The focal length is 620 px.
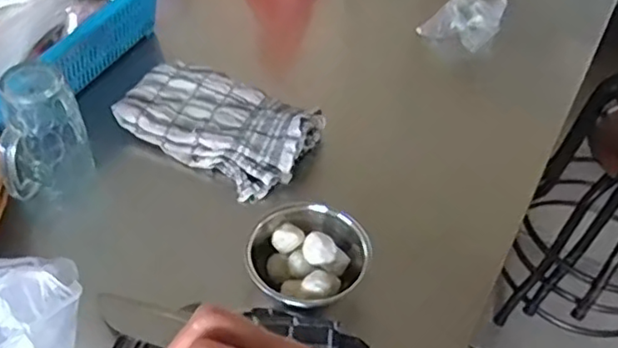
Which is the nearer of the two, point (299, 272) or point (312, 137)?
point (299, 272)

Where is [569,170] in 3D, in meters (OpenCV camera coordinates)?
(0.610, -0.003, 1.562)

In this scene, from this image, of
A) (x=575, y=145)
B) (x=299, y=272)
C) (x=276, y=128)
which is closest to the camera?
(x=299, y=272)

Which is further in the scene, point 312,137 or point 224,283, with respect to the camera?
point 312,137

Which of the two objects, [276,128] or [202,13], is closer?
[276,128]

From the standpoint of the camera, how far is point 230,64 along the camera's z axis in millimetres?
1268

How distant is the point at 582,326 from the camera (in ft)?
4.624

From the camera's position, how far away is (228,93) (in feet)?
2.380

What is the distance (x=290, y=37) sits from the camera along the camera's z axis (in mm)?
1099

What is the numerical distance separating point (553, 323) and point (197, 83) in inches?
41.97

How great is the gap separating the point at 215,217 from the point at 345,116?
75.7cm

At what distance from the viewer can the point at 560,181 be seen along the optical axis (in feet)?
5.238

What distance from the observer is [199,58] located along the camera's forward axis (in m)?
1.262

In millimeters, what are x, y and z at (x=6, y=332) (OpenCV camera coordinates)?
(-239, 124, 460)

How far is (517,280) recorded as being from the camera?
1448 mm

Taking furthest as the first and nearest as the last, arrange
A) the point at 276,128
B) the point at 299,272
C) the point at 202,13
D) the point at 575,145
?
1. the point at 575,145
2. the point at 202,13
3. the point at 276,128
4. the point at 299,272

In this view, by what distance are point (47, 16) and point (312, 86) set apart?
29.11 inches

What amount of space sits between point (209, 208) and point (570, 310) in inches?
40.33

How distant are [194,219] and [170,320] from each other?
0.137 meters

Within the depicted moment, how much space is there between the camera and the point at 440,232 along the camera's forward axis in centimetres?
145.4

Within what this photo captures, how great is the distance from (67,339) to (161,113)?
0.300 m

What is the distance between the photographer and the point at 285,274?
57.0 centimetres

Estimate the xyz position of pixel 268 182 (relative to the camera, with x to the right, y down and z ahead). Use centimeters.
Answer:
(-4.4, 0.9, 65.4)
